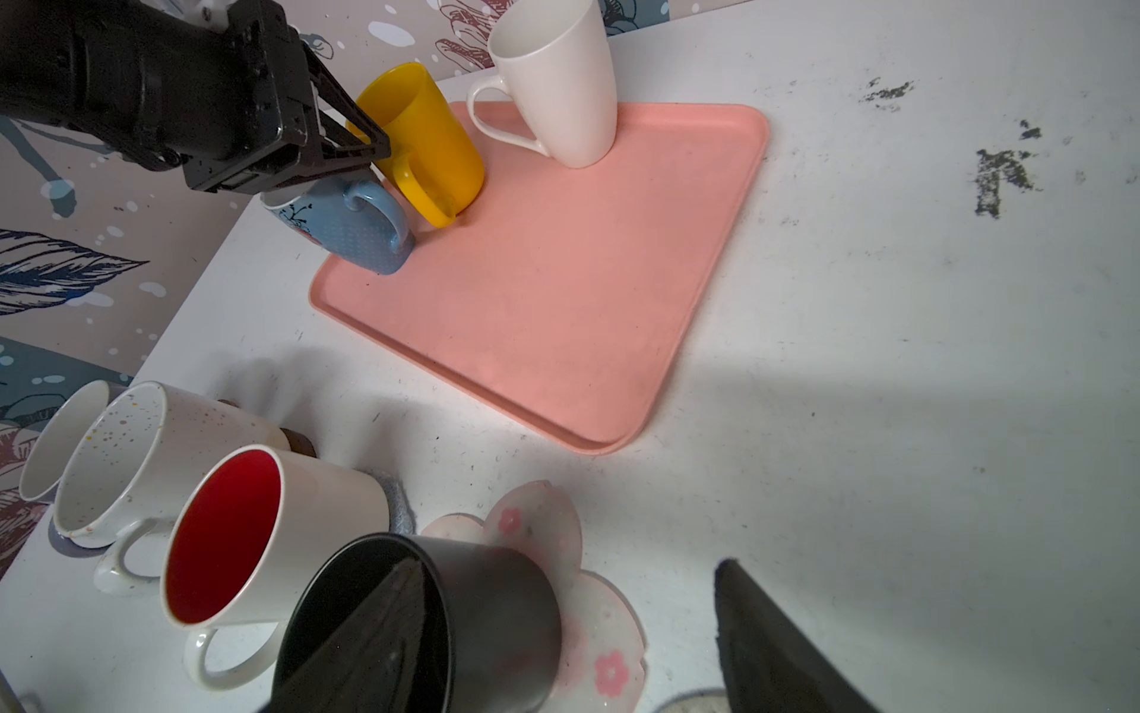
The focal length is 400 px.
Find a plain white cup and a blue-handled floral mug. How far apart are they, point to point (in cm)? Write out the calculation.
Plain white cup: pixel (567, 97), depth ≈ 28.8 cm
Blue-handled floral mug: pixel (342, 209), depth ≈ 31.9 cm
Gap in the image plane ≈ 19.1 cm
Depth gap = 31.9 − 28.8 = 3.1 cm
Straight-line distance = √(gap in the image plane² + depth gap²) = √(19.1² + 3.1²) = 19.3 cm
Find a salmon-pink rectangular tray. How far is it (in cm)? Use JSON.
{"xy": [540, 303], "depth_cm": 30.6}
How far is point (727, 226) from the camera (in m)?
0.267
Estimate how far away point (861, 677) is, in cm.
16.5
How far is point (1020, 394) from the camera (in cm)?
18.3
